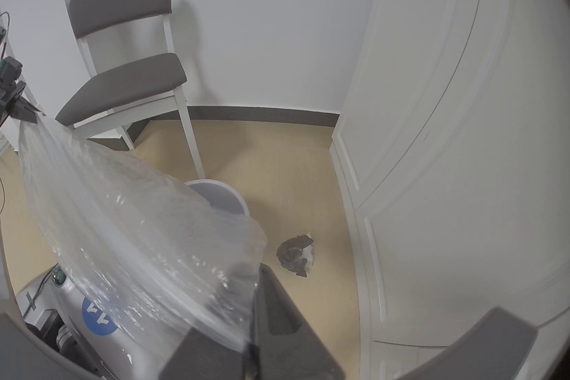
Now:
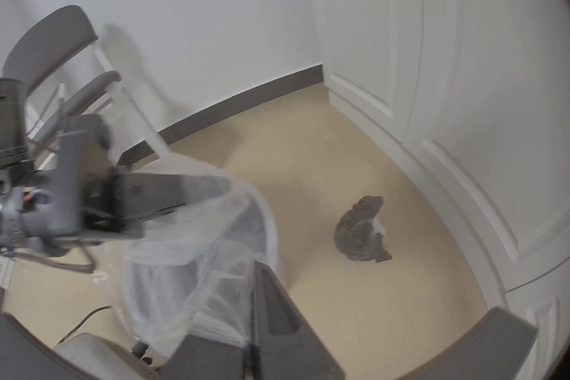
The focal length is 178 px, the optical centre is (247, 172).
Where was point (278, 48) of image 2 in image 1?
[312, 87]
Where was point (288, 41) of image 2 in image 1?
[323, 85]
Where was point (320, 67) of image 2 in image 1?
[337, 116]
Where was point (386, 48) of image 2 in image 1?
[376, 149]
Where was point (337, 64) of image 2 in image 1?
[345, 130]
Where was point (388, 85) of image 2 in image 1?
[365, 171]
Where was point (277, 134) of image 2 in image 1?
[277, 156]
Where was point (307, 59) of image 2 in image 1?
[331, 105]
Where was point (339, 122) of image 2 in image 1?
[326, 169]
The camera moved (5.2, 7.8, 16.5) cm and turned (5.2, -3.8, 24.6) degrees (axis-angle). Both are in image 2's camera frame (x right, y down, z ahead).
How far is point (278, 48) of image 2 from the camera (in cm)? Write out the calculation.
Match in image 1: (312, 87)
Lens distortion: too large to triangulate
Estimated depth ~ 67.7 cm
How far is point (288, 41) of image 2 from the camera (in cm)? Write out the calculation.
Match in image 1: (323, 85)
Lens distortion: too large to triangulate
Estimated depth ~ 66.0 cm
